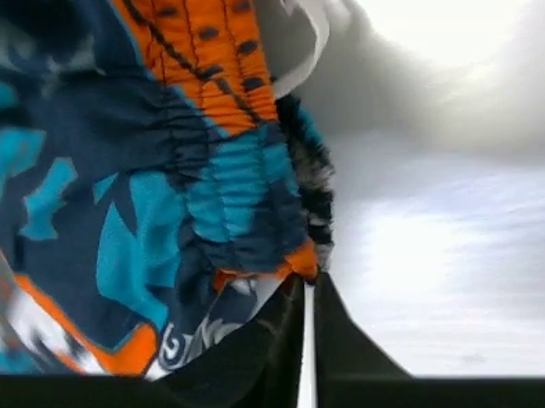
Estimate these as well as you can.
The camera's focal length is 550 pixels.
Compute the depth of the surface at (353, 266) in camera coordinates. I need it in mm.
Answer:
Looks like 194 millimetres.
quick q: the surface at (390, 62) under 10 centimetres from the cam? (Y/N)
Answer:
N.
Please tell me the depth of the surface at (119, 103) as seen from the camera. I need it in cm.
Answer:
Maybe 15.7 centimetres.
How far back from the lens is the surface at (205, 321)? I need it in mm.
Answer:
Close to 169 millimetres.
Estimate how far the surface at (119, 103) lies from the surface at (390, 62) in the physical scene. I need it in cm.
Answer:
About 7.7 centimetres, straight-line.
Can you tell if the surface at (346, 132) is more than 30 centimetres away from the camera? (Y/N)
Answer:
N.
